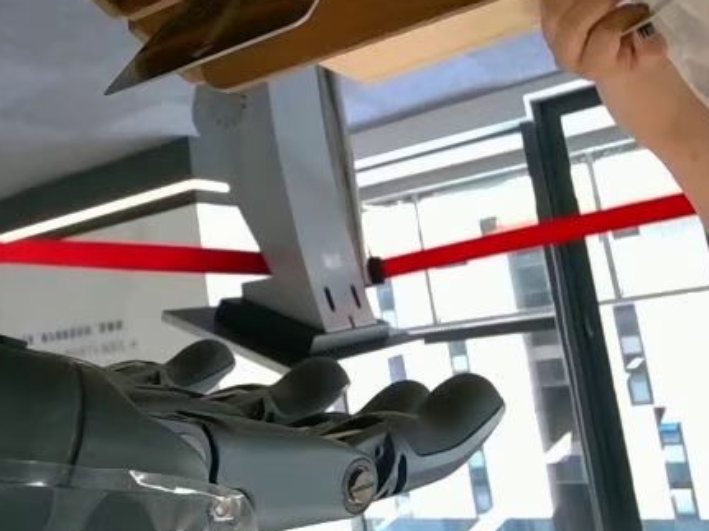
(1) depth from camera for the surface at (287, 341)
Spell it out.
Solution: one thousand one hundred eight millimetres
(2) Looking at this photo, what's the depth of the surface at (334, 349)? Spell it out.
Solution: one thousand one hundred forty-three millimetres
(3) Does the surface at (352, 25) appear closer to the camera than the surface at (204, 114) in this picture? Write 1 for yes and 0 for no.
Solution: 1
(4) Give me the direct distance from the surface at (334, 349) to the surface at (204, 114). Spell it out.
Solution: four hundred ninety-nine millimetres
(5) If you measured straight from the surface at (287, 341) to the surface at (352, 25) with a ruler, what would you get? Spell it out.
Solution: nine hundred thirty-three millimetres
